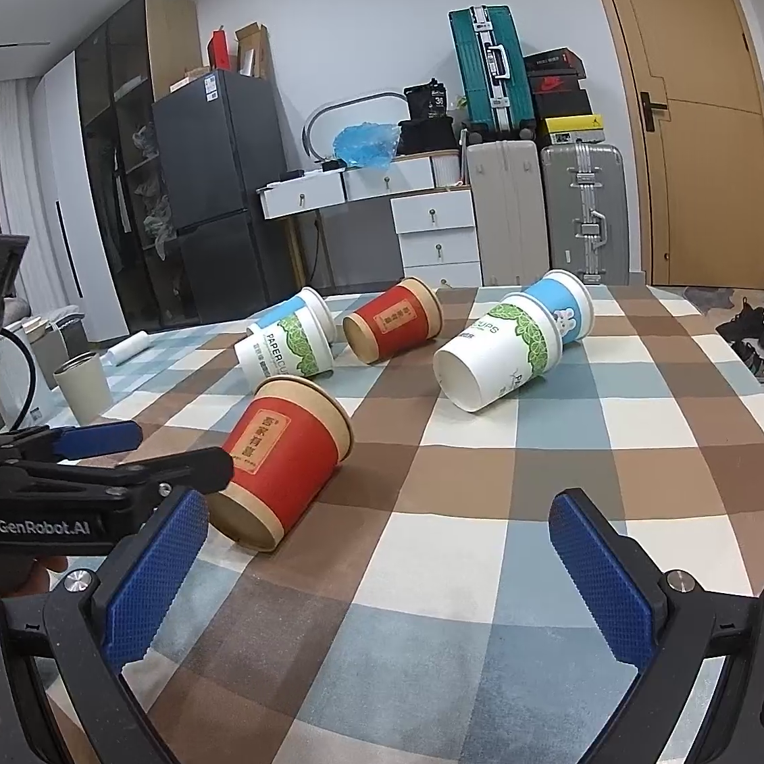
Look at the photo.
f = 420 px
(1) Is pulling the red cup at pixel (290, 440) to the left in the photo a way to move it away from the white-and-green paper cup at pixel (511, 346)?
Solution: yes
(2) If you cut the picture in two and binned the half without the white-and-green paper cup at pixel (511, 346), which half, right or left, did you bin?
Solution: left
